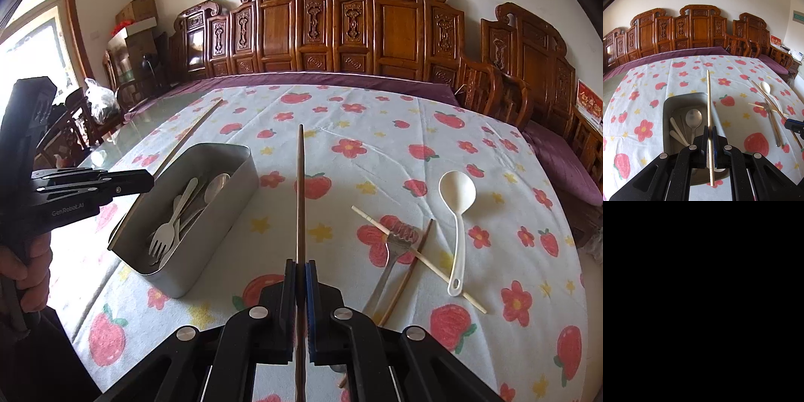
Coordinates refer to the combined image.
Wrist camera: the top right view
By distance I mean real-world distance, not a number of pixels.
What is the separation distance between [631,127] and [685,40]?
1.139m

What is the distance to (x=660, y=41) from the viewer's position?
3.075 feet

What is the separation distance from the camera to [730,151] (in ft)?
0.231

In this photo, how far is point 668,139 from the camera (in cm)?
19.3

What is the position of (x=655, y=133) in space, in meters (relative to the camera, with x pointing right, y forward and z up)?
(-0.131, 0.222, -0.087)

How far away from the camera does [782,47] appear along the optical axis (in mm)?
1083

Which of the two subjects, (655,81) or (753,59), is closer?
(655,81)

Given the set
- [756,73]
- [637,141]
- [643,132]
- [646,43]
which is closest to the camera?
[637,141]

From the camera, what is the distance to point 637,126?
0.232m

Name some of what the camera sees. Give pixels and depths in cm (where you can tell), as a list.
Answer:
- floral tablecloth [641,86]: 36.1 cm
- metal tray [667,105]: 23.6 cm
- metal spoon [693,117]: 23.8 cm
- pale chopstick [709,99]

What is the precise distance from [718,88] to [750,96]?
0.414 ft

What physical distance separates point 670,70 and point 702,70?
0.162 m

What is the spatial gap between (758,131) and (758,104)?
0.353 ft

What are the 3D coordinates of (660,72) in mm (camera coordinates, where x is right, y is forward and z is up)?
(-224, 440, 147)

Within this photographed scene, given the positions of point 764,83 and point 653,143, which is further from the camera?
point 764,83

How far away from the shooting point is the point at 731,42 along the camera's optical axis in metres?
0.907

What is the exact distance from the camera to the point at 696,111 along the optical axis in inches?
9.65

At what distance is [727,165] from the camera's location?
62mm
